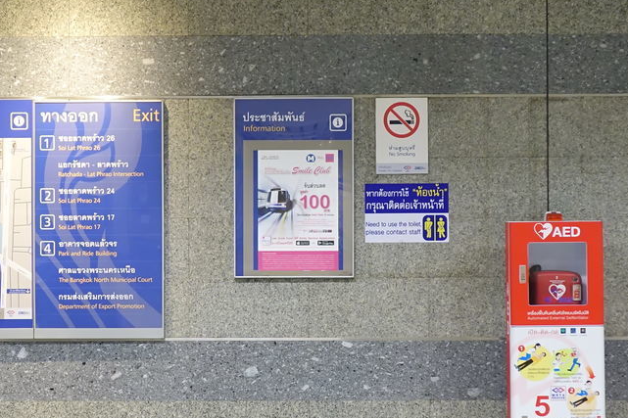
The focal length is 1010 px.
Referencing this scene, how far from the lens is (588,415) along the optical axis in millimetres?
5021

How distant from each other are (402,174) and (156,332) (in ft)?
5.05

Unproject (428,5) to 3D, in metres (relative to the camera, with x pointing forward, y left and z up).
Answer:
(5.37, -0.61, 1.08)

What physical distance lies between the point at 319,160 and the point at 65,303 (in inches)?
60.7

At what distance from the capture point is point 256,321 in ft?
17.7

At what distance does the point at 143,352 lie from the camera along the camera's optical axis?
539 centimetres

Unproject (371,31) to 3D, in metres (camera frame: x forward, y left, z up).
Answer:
(5.37, -0.31, 0.94)

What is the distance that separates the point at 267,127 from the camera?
537 centimetres

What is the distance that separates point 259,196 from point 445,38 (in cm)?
130

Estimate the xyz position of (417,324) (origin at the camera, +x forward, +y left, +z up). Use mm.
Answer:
(5363, -549, -611)

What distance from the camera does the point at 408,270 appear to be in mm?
5370

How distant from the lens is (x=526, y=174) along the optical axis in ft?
17.6

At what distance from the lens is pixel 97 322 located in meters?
5.37

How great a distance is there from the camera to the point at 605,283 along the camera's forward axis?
5.37m

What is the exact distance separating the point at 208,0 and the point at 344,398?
224 cm

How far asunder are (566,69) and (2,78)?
3.01m

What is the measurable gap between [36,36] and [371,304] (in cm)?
229

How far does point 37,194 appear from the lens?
5.39 metres
